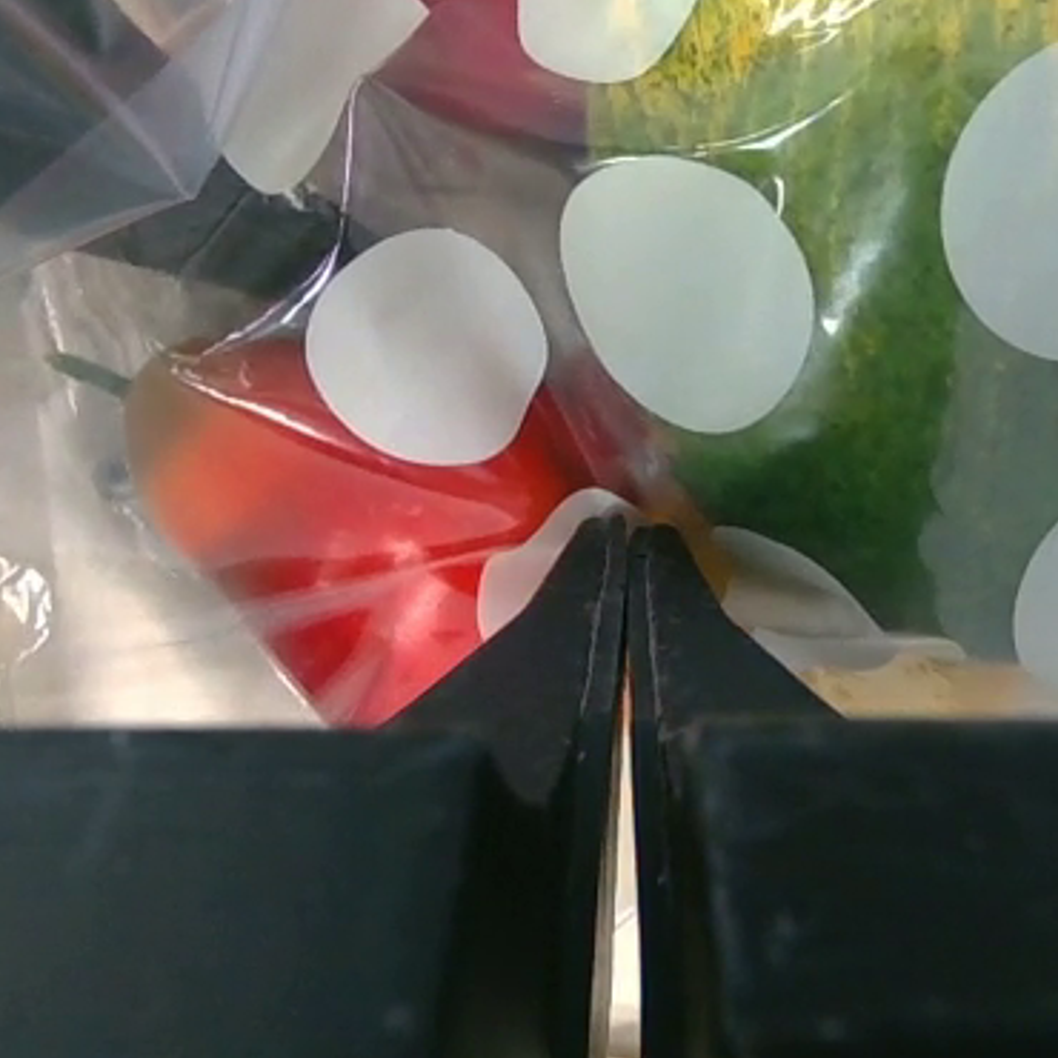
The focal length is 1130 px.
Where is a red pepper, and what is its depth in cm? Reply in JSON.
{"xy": [350, 547], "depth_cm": 16.0}
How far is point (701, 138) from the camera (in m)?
0.124
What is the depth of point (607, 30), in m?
0.126
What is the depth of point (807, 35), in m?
0.117
